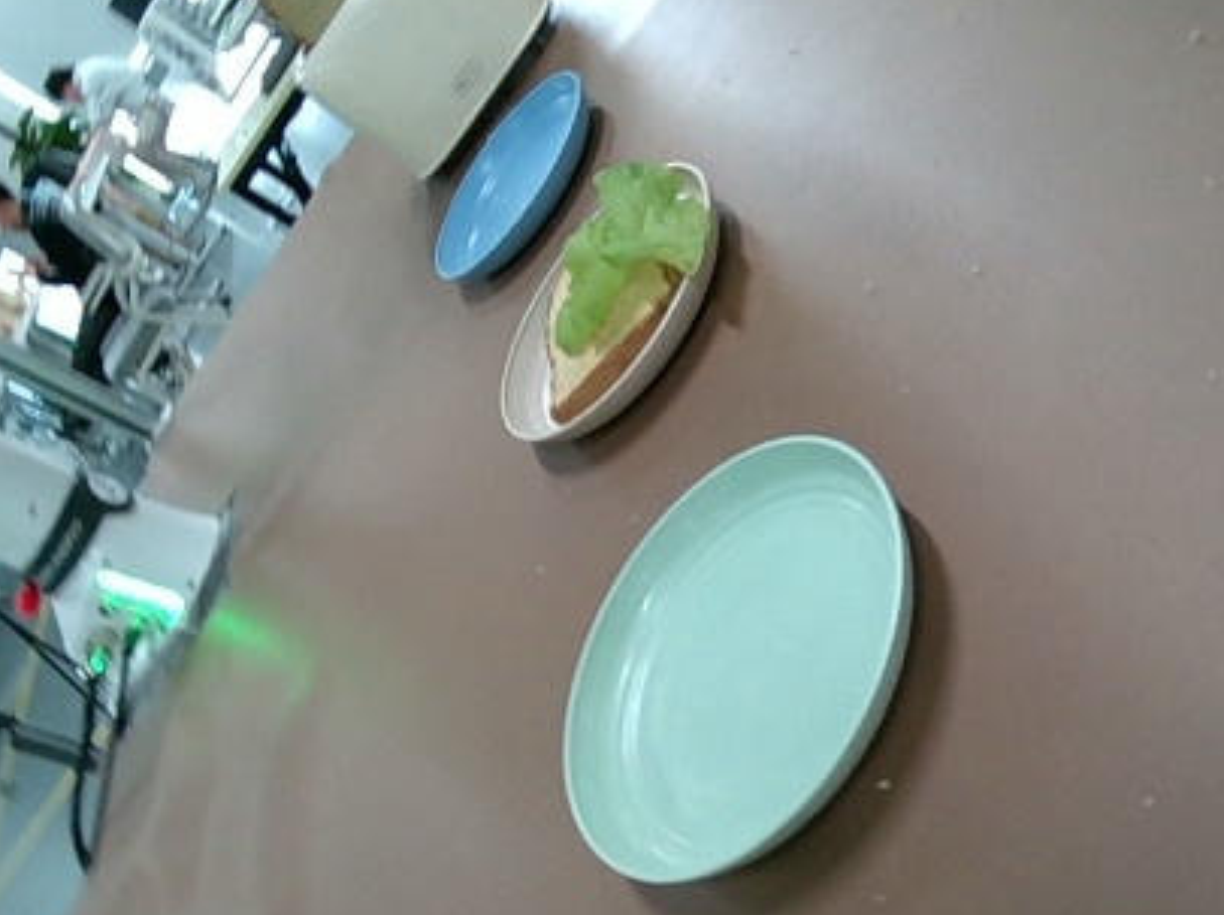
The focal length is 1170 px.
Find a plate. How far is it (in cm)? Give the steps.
Location: (741, 662)
Endpoints: (625, 875), (857, 451)
Span in the image = √((857 - 625)² + (875 - 451)²) = 483 px
Actual span ≈ 19.5 cm
Depth = focal length × actual span / span in the image = 1170 × 19.5 / 483 = 47.2 cm
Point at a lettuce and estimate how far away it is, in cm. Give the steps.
Location: (648, 224)
Endpoints: (593, 339), (670, 171)
Span in the image = √((670 - 593)² + (339 - 171)²) = 185 px
Actual span ≈ 10.9 cm
Depth = focal length × actual span / span in the image = 1170 × 10.9 / 185 = 68.9 cm
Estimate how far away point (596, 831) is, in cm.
49.6
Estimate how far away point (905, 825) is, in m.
0.41
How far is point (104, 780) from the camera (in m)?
1.16
